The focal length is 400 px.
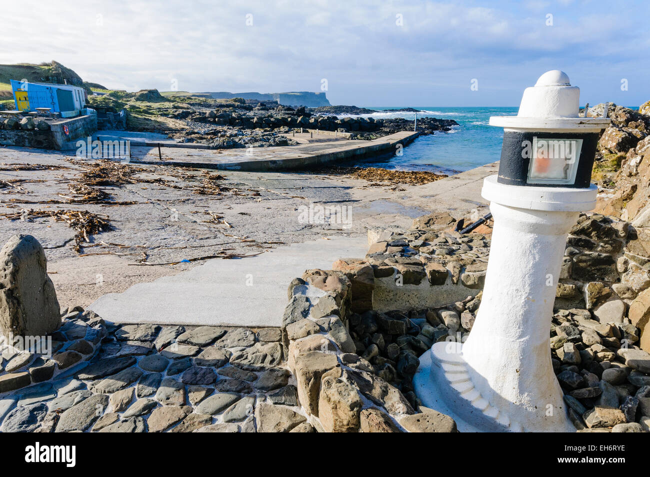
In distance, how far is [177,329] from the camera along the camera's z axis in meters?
3.28

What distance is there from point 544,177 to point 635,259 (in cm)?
232

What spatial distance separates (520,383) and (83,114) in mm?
26505

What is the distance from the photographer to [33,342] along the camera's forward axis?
2.77 meters

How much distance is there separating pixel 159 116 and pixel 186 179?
2808cm

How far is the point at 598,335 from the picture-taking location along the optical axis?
354 cm

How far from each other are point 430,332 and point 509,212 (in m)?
1.81

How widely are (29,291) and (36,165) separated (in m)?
11.3

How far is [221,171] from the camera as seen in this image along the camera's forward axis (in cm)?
1378

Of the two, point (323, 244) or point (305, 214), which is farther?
point (305, 214)

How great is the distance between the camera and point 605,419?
108 inches

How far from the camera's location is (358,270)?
4.02m

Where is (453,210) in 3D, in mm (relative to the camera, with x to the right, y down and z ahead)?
(2716, -591, 8508)

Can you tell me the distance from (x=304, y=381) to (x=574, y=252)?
319 centimetres

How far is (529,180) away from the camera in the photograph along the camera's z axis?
2.38m

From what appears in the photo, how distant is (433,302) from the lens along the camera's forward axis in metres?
4.29

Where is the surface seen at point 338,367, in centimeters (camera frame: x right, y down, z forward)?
(8, 77, 242)

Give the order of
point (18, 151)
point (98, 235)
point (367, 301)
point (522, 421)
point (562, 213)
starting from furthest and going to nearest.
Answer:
point (18, 151) → point (98, 235) → point (367, 301) → point (522, 421) → point (562, 213)

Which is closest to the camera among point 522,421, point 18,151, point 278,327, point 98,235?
point 522,421

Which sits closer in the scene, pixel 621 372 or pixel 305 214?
pixel 621 372

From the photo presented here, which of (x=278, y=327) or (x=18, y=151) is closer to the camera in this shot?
(x=278, y=327)

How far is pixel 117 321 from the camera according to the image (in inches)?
131

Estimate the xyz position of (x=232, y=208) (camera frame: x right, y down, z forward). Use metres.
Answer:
(-2.00, -0.65, 8.70)
